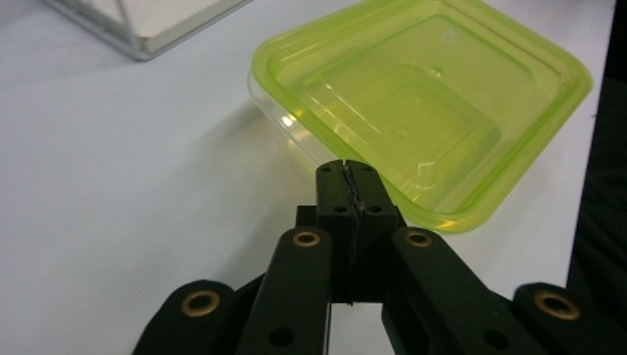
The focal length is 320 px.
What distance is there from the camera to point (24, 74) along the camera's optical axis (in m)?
0.174

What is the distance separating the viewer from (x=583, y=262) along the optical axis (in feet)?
0.683

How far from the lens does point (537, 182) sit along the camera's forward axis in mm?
184

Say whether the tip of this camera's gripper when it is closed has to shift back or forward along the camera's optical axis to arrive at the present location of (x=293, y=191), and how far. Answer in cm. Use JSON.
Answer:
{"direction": "forward", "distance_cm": 4.5}

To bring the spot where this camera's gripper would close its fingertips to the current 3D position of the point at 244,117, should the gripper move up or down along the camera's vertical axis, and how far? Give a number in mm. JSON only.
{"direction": "up", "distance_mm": 41}

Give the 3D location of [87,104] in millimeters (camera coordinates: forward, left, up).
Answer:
(169, 120, 39)

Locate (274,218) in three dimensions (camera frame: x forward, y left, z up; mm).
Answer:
(150, 18, -19)

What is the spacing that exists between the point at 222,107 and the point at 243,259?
89 mm

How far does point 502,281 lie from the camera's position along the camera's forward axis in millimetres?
148

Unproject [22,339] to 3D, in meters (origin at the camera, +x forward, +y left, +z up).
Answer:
(0.111, 0.101, -0.056)

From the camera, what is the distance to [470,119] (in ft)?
0.666

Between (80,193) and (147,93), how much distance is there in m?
0.066

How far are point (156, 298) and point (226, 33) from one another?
172 millimetres

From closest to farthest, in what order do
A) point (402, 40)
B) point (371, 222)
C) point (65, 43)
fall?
1. point (371, 222)
2. point (65, 43)
3. point (402, 40)

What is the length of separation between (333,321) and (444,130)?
13.0cm

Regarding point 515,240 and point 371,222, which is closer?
point 371,222

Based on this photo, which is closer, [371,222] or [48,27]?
[371,222]

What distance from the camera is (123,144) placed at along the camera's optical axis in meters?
0.159

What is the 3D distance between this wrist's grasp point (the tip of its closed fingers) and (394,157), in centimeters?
7.7

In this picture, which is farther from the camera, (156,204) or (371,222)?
(156,204)

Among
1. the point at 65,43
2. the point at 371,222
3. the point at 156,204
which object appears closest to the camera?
the point at 371,222

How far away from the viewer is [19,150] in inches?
5.88

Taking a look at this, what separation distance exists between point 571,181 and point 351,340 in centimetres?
16.3

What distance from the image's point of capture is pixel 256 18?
9.08 inches

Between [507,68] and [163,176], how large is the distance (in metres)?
0.239

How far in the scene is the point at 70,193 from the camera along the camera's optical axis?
0.142m

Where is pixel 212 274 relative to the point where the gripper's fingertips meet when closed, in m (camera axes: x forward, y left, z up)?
(0.018, 0.051, -0.032)
